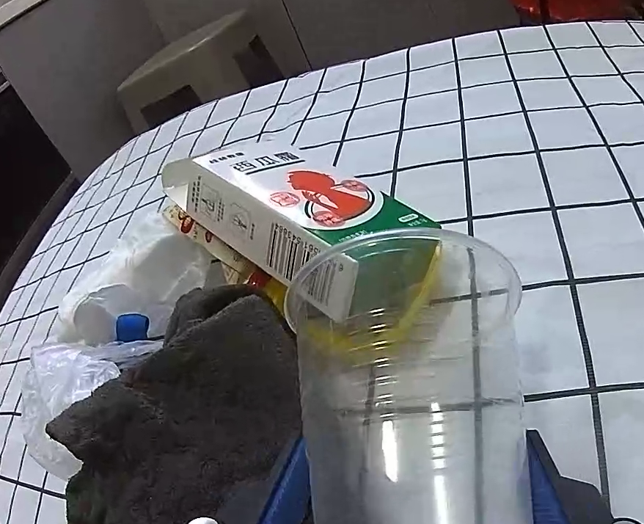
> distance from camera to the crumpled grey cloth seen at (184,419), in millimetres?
122mm
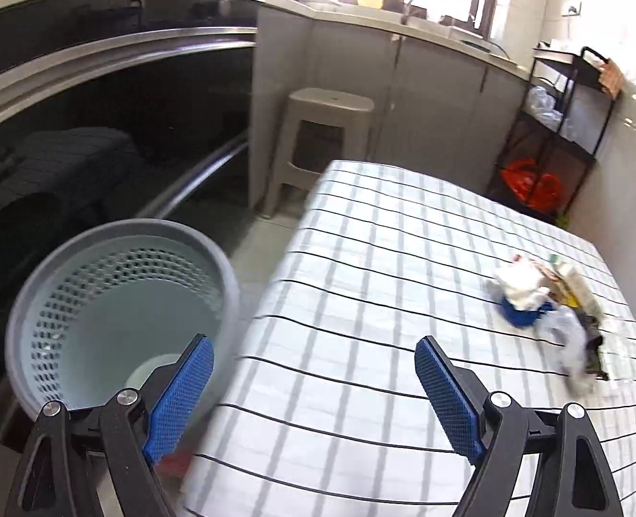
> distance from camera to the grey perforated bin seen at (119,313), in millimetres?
341mm
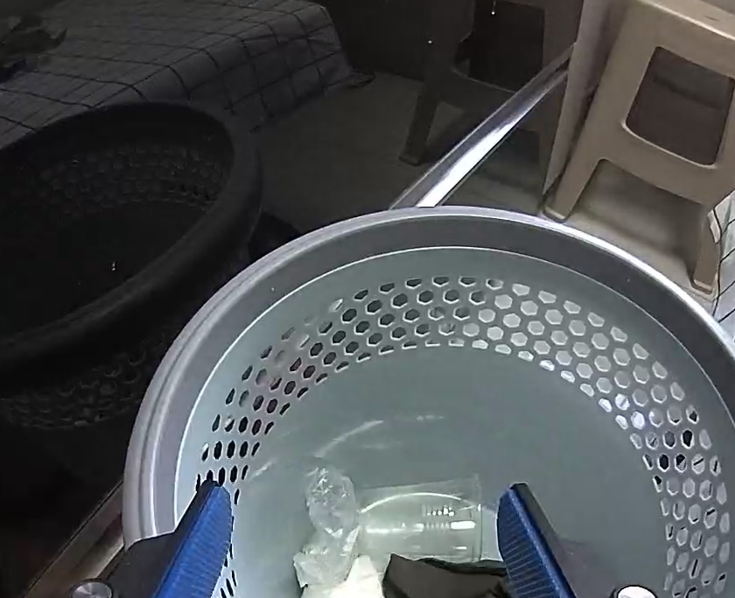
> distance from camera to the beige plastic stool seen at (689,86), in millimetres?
695mm
